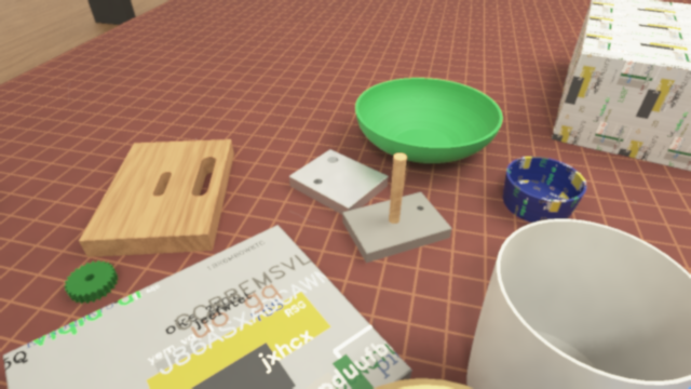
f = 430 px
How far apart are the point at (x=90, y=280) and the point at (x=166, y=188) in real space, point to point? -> 0.087 m
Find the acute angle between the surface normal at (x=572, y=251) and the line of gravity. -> 90 degrees
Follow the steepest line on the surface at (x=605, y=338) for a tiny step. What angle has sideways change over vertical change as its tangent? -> 3 degrees
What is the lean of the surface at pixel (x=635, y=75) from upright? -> 0 degrees
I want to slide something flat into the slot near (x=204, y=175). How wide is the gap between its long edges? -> 0.013 m
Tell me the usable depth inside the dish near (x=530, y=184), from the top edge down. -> 0.022 m
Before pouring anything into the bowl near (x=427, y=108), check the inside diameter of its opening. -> 0.127 m
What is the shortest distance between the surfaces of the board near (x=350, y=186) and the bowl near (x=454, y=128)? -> 0.019 m
